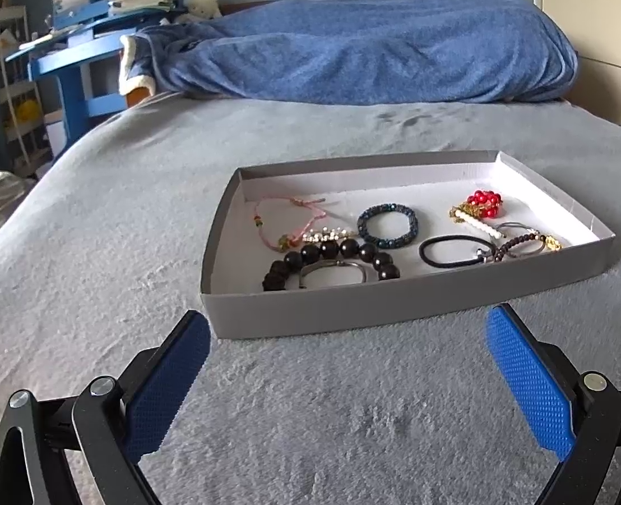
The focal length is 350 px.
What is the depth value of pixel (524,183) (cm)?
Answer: About 30.1 centimeters.
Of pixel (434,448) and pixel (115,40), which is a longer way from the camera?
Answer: Pixel (115,40).
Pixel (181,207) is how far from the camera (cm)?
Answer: About 34.5 centimeters.
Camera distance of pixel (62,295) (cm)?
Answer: About 22.8 centimeters.
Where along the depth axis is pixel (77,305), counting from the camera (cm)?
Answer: About 22.1 centimeters.
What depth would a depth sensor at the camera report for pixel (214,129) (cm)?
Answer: About 59.9 centimeters.
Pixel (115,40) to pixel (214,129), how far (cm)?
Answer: About 93.7 centimeters.
